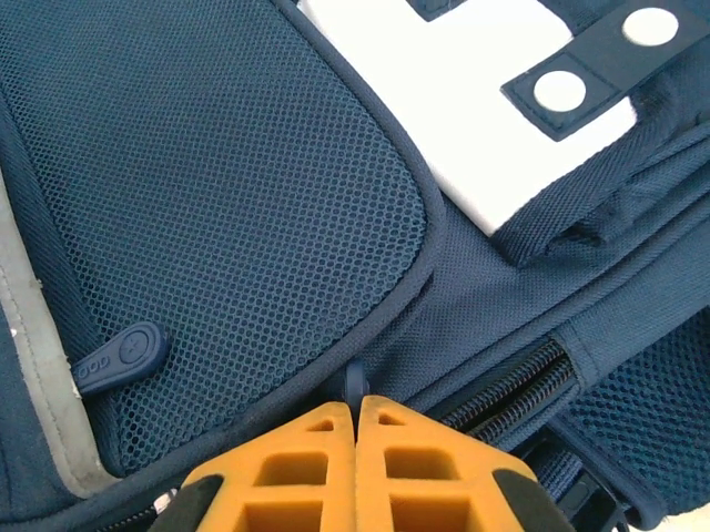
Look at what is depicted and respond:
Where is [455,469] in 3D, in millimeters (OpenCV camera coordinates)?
(16, 32, 66)

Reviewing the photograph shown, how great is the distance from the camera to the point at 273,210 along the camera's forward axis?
118mm

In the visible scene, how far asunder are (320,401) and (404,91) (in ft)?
0.320

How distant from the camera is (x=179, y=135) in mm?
131

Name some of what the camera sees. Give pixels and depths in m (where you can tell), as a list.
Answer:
- mesh pocket (222,166)
- zip (505,388): 0.105 m

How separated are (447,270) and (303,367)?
4.8 cm

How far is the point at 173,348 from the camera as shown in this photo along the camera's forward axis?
110 mm

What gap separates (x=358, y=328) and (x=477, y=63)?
3.82 inches

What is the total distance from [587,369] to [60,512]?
0.128 m

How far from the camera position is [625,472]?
0.379ft

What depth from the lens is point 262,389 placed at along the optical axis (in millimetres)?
102

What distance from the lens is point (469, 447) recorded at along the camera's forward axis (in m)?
0.070

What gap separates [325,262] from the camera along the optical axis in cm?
11.0

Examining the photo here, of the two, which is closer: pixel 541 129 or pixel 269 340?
pixel 269 340

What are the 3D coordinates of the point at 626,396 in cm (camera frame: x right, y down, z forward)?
(7.9, 3.8, 12.2)

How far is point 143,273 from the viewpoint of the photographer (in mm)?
119

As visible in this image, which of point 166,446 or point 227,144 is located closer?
point 166,446

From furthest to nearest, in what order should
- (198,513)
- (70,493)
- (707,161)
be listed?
1. (707,161)
2. (70,493)
3. (198,513)
